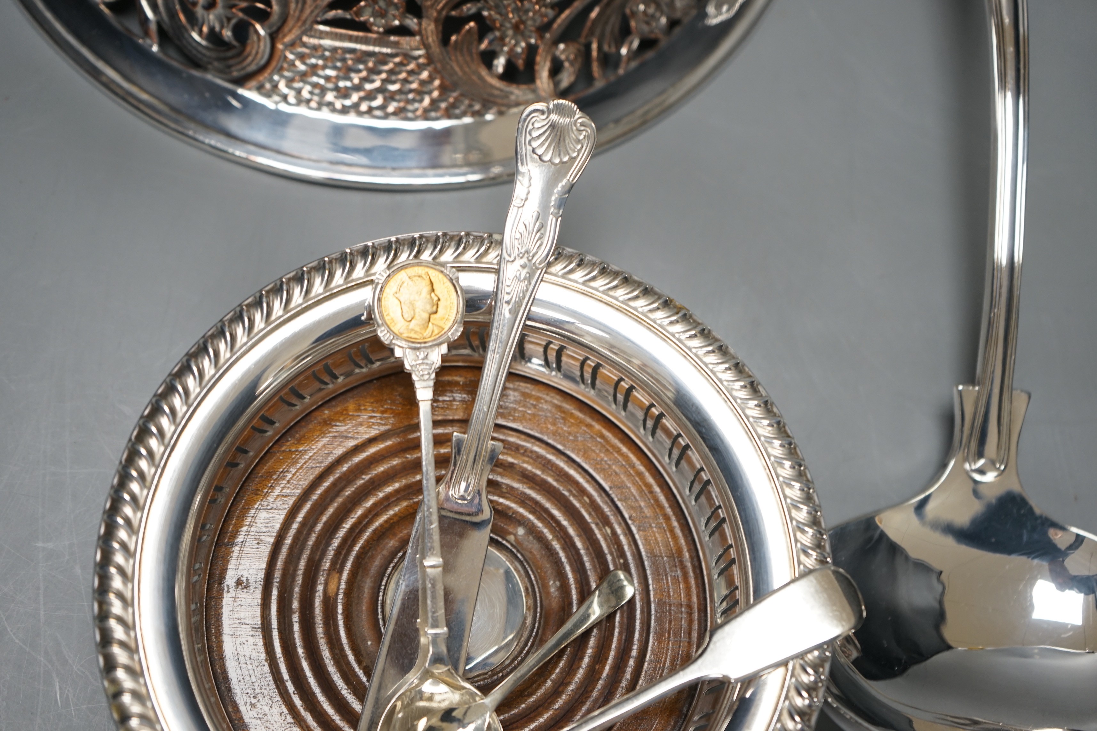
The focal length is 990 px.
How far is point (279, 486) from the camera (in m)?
0.243
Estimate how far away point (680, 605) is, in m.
0.245
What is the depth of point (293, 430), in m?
0.248
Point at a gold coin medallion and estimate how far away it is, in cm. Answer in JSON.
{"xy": [419, 304], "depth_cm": 23.1}
